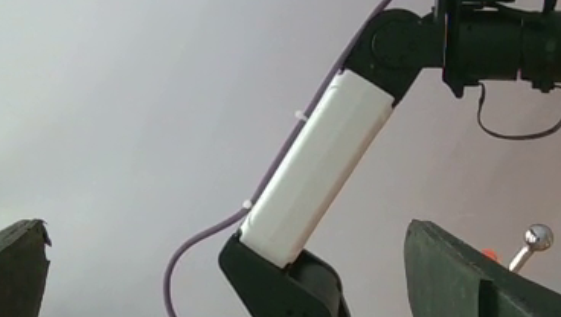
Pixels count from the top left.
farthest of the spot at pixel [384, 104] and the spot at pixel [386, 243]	The spot at pixel [386, 243].
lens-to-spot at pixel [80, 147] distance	95.7 cm.
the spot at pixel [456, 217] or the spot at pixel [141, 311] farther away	The spot at pixel [141, 311].
